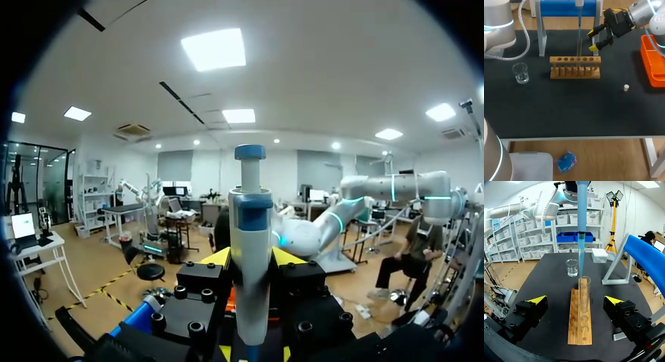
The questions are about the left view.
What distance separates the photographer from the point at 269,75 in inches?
66.03

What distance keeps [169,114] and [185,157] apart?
9.528 feet

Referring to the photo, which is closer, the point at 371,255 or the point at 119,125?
the point at 371,255

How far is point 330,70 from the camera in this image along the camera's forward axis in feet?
4.482

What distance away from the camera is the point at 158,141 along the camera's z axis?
404.6 centimetres

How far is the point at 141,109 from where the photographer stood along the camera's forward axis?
2162 mm

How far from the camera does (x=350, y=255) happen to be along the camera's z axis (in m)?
2.385

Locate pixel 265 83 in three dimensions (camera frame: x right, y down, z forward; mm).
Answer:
(219, -1454, 1854)

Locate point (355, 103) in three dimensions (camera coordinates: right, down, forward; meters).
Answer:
(1.760, -1.431, 1.980)

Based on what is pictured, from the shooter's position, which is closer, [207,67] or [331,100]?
[207,67]

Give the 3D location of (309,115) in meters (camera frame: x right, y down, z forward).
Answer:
(1.168, -1.451, 2.794)

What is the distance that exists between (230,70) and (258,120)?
1.727 meters

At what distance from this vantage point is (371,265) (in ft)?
6.158

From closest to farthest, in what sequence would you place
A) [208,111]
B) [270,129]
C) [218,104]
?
[218,104], [208,111], [270,129]

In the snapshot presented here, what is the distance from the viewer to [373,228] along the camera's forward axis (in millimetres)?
3355

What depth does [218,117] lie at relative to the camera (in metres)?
3.032

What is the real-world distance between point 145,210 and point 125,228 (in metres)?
2.099

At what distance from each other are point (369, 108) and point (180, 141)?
15.887 feet

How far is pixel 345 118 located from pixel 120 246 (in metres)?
5.131

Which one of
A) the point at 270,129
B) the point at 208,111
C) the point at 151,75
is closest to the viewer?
the point at 151,75

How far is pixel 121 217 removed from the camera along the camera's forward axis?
3714 millimetres

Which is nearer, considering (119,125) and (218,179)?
(119,125)

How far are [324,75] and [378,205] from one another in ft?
14.866
